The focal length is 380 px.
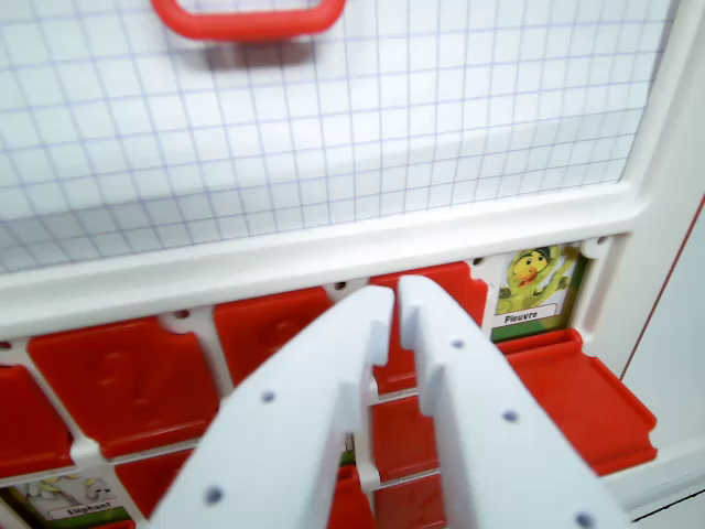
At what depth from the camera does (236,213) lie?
0.07 metres

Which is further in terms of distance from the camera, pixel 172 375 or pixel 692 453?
pixel 692 453

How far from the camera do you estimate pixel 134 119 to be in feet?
0.18

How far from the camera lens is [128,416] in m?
0.08

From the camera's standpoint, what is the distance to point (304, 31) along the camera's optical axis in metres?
0.05

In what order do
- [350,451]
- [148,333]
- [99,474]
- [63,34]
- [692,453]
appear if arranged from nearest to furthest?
[63,34] → [148,333] → [99,474] → [350,451] → [692,453]

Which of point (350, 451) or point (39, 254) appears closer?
point (39, 254)

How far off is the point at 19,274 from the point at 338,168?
0.185 feet

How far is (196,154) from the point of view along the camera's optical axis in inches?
2.38

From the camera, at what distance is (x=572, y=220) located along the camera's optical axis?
81mm

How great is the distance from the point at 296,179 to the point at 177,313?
0.04m

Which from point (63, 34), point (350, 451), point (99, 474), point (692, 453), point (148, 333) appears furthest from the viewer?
point (692, 453)

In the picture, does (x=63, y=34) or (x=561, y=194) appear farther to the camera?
(x=561, y=194)

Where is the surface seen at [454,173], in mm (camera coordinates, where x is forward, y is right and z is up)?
(72, 19, 15)

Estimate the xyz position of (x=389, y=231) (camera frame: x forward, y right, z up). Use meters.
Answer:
(0.074, 0.007, 0.004)

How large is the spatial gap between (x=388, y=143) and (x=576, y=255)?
63mm

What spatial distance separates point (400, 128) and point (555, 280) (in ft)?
0.21

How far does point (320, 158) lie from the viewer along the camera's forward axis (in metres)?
0.07

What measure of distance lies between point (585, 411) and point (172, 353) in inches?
3.58

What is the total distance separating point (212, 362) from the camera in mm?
81

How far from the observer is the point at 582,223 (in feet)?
0.27

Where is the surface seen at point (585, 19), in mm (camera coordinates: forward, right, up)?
(63, 38, 38)

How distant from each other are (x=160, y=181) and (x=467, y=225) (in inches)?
2.24
